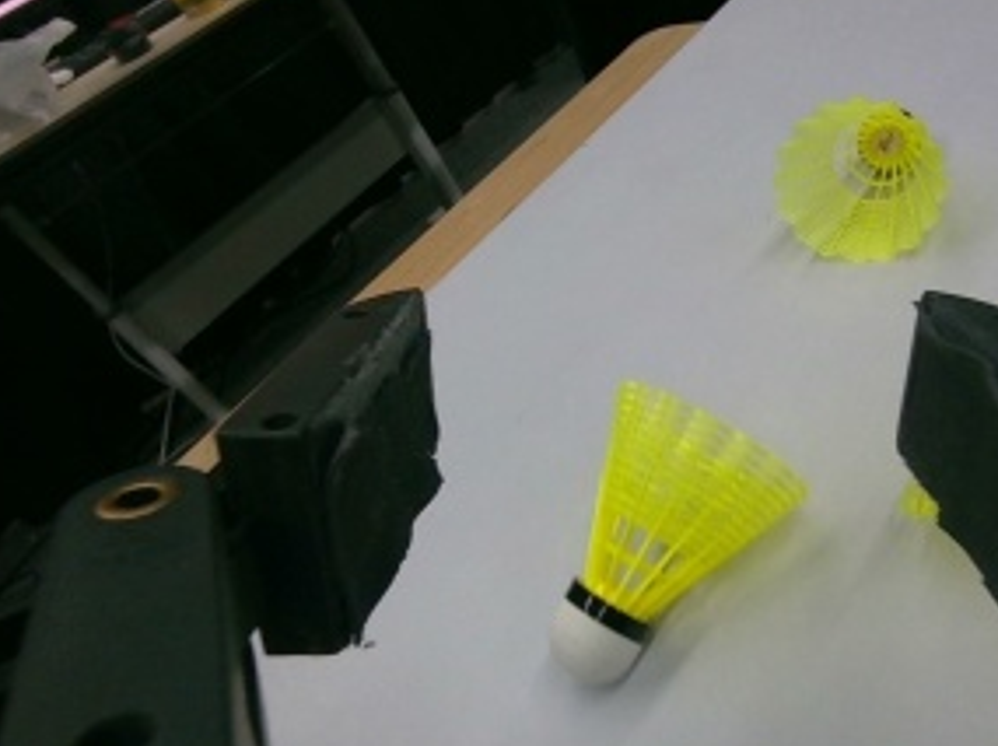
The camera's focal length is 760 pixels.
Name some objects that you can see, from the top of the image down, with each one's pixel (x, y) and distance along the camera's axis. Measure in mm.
yellow badminton shuttlecock: [863, 180], 320 mm
yellow badminton shuttlecock: [681, 492], 201 mm

